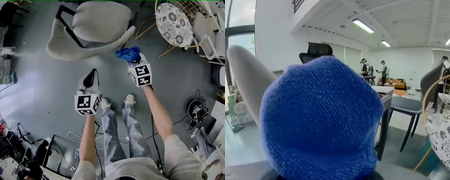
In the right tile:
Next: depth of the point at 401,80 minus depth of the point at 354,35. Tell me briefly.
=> About 0.71 m further away.
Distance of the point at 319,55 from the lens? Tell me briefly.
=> 1.06 m from the camera.
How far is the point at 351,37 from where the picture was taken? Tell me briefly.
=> It's roughly 4.64 m from the lens.
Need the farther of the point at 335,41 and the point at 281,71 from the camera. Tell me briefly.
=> That would be the point at 335,41.
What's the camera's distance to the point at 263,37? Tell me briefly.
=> Roughly 2.23 m.
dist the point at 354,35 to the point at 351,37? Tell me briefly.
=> Around 0.28 m, point to point.
